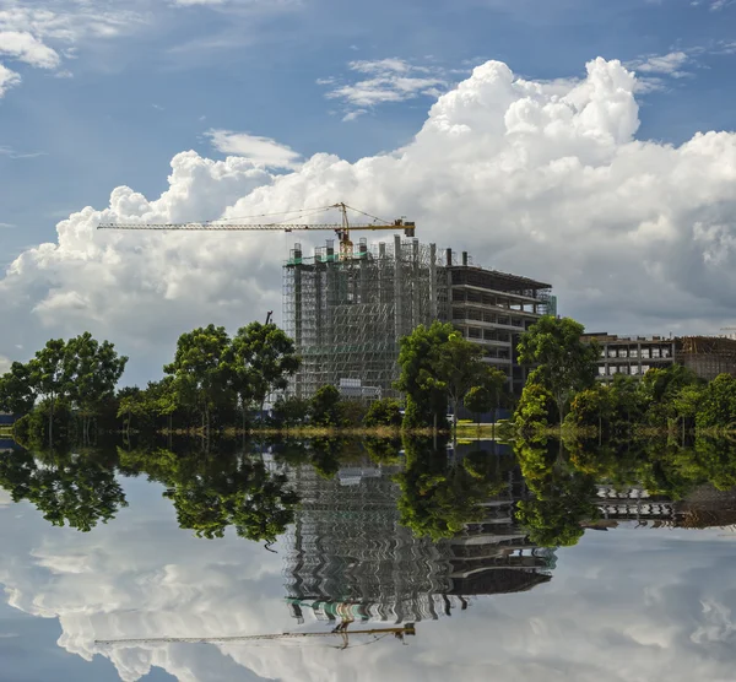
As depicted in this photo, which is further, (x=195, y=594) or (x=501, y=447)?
(x=501, y=447)

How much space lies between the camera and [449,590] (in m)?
14.4

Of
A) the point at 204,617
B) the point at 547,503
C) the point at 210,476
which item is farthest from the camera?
the point at 210,476

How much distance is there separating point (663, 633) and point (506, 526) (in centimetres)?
885

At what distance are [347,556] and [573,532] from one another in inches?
224

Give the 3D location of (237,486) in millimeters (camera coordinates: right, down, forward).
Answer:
(-4561, 5075, 33969)

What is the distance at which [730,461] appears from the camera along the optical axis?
4712 centimetres

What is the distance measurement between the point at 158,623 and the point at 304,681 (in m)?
3.37

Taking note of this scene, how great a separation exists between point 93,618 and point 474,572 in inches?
235

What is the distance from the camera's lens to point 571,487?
3197 cm

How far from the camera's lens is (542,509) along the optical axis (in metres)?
24.8

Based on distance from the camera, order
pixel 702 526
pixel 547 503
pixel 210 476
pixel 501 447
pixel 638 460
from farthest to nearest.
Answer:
pixel 501 447, pixel 638 460, pixel 210 476, pixel 547 503, pixel 702 526

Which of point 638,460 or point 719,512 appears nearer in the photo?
point 719,512

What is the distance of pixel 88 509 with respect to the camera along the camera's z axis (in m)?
27.0

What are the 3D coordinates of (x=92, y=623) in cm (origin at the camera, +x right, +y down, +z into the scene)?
(-376, 386, 1327)

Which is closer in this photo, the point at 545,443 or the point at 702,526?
the point at 702,526

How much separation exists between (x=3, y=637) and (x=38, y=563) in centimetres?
560

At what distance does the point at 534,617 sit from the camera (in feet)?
42.7

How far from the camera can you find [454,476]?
1490 inches

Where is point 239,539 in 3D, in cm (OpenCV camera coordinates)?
(-268, 415, 2036)

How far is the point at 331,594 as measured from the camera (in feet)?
46.6

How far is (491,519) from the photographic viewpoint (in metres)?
22.6

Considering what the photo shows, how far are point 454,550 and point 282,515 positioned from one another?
742 cm
